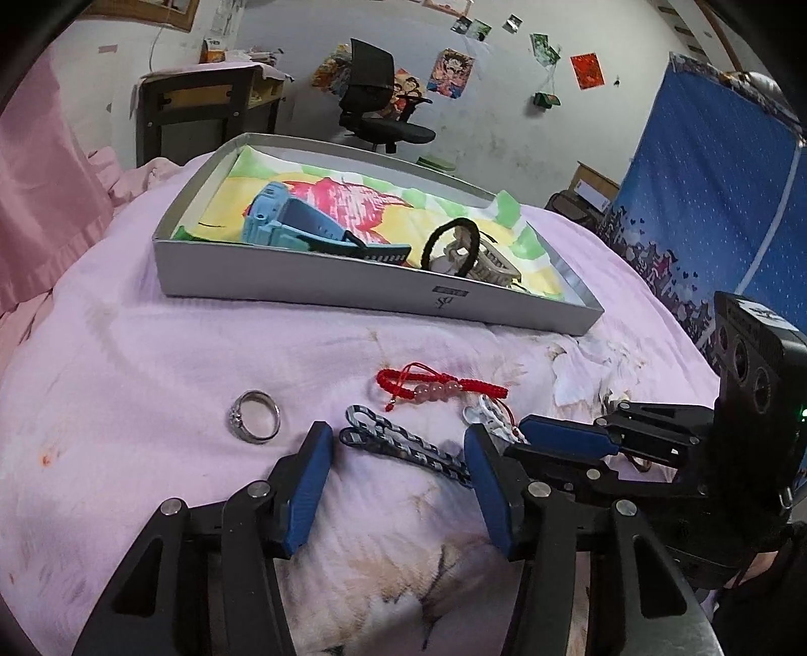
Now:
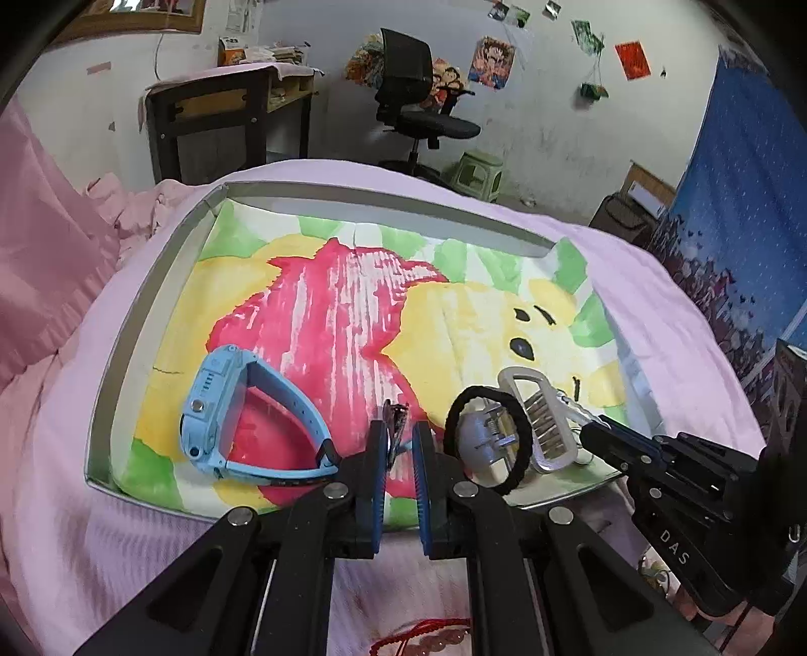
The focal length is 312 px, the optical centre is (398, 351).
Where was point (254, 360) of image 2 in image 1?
[296, 198]
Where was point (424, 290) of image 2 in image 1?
[396, 208]
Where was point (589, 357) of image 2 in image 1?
[527, 265]
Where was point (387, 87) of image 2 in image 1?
[351, 94]
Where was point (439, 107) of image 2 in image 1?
[398, 115]
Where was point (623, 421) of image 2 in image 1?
[560, 300]
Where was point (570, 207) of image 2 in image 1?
hidden
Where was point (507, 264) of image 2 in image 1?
[457, 208]
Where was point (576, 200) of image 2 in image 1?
[525, 199]
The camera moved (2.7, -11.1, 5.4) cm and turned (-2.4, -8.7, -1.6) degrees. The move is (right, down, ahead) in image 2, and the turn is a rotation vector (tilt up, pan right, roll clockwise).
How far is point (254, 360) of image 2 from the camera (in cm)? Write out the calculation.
Same point in image 1: (296, 198)
Lens distortion: too large to triangulate
Depth by eye ≈ 12.4 cm
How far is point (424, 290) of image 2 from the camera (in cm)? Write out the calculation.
Same point in image 1: (396, 208)
Lens distortion: too large to triangulate
Depth by eye ≈ 22.8 cm
